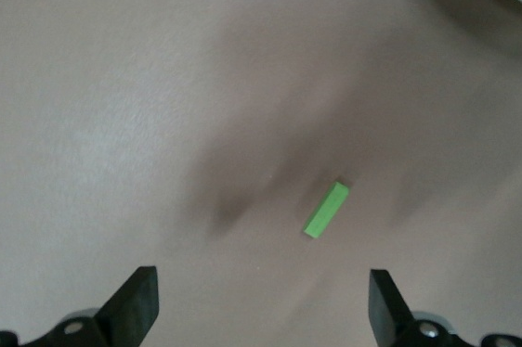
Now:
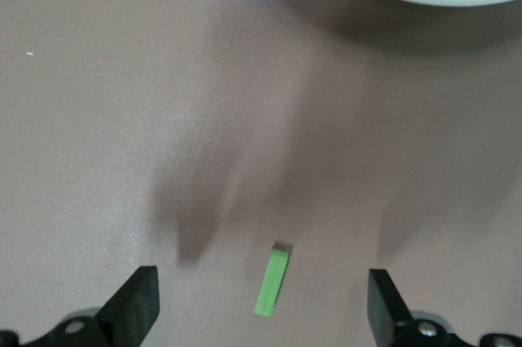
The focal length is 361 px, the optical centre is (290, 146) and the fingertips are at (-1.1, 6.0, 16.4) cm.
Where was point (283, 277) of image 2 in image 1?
[340, 207]
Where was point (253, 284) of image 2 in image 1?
[310, 207]
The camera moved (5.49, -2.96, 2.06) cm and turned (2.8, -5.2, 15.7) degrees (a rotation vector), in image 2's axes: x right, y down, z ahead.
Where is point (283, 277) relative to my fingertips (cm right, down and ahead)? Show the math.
Same point in image 1: (340, 207)
Lens distortion: small
Without the rotation = (340, 207) rotated by (-2.8, 5.2, -15.7) degrees = (392, 206)
Parallax in x = 392 - 283 = 109 px
Pixels from centre = 392 - 290 = 102 px
Depth = (focal length * move right - pixels from centre * move ahead) / parallax = (361 * 5.49 - 102 * 2.06) / 109 = (1981.89 - 210.12) / 109 = 1771.77 / 109 = 16.3 cm
Right of the camera = (x - centre x) * depth / focal length = (283 - 290) * 16.3 / 361 = -0.3 cm
Down from the camera = (y - centre y) * depth / focal length = (277 - 146) * 16.3 / 361 = 5.9 cm
From the fingertips = (right, down, depth) - fingertips = (-0.3, 5.9, 16.3) - (-1.1, 6.0, 16.4) = (0.8, -0.1, -0.1) cm
Between the fingers? yes
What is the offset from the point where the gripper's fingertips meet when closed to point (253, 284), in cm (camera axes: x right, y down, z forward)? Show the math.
Same point in image 1: (310, 207)
Lens distortion: small
Without the rotation = (310, 207) rotated by (-2.8, 5.2, -15.7) degrees = (362, 213)
Parallax in x = 362 - 253 = 109 px
Pixels from centre = 362 - 290 = 72 px
Depth = (focal length * move right - pixels from centre * move ahead) / parallax = (361 * 5.49 - 72 * 2.06) / 109 = (1981.89 - 148.32) / 109 = 1833.57 / 109 = 16.8 cm
Right of the camera = (x - centre x) * depth / focal length = (253 - 290) * 16.8 / 361 = -1.7 cm
Down from the camera = (y - centre y) * depth / focal length = (284 - 146) * 16.8 / 361 = 6.4 cm
From the fingertips = (right, down, depth) - fingertips = (-1.7, 6.4, 16.8) - (-1.1, 6.0, 16.4) = (-0.6, 0.4, 0.4) cm
Between the fingers? yes
